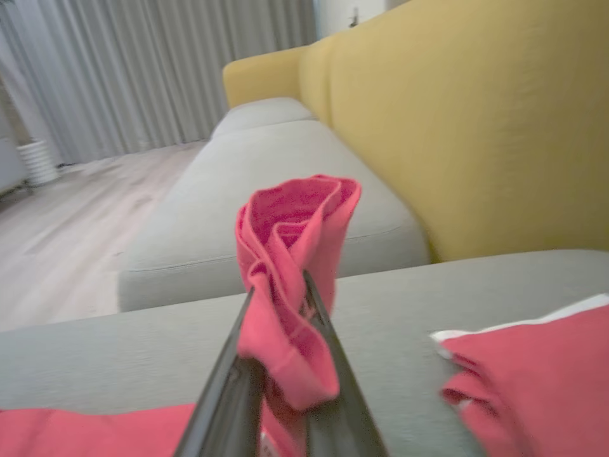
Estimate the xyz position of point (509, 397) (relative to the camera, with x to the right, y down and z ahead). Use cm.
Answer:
(10.6, 8.8, 16.0)

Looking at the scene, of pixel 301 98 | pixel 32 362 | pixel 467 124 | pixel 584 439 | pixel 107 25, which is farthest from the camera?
pixel 107 25

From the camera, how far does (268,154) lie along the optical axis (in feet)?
3.015

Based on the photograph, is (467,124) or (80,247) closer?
(467,124)

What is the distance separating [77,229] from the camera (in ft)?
5.248

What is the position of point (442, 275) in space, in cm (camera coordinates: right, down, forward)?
(15.1, 5.3, 35.2)

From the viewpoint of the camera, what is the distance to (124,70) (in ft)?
10.084

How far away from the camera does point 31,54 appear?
9.448 ft

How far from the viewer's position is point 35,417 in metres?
0.191

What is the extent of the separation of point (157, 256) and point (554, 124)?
590 millimetres

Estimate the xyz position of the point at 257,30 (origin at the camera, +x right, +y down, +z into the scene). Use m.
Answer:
(-0.455, -1.906, 3.108)

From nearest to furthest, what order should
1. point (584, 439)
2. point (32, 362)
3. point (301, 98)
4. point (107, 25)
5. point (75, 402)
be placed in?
1. point (584, 439)
2. point (75, 402)
3. point (32, 362)
4. point (301, 98)
5. point (107, 25)

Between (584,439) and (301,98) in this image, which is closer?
(584,439)

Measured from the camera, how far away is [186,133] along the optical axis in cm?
339.9

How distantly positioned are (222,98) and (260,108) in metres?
1.556

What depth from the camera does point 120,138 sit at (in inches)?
130.61

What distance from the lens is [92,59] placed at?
298.8 centimetres

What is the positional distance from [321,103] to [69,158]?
10.626 feet

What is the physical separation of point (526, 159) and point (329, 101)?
3.815 feet

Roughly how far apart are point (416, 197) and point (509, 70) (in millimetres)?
275

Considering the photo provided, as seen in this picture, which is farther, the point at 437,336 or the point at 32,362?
the point at 32,362

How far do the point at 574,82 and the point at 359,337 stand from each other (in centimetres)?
38.1

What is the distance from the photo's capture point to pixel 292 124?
1325 mm
